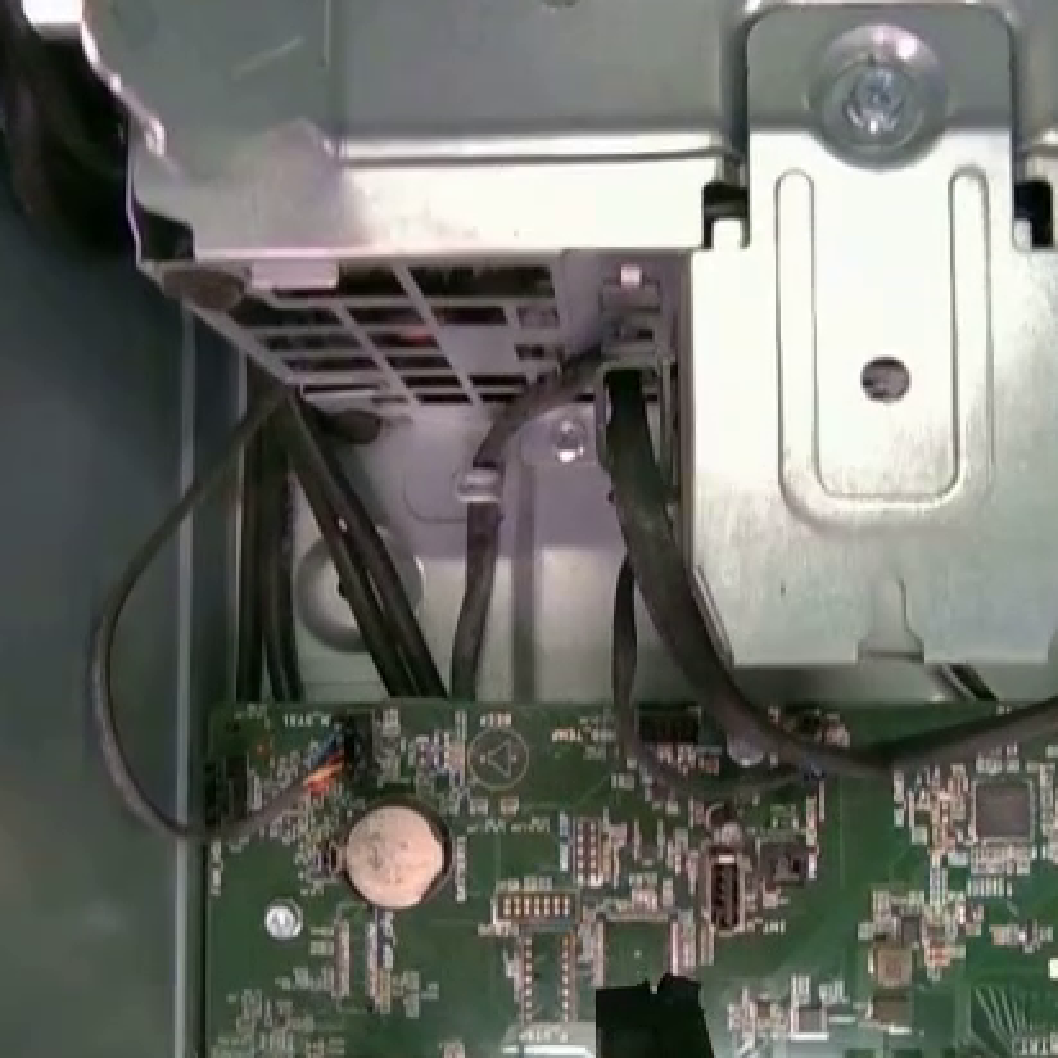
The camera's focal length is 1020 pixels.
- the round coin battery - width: 22 mm
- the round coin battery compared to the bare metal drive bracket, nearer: the bare metal drive bracket
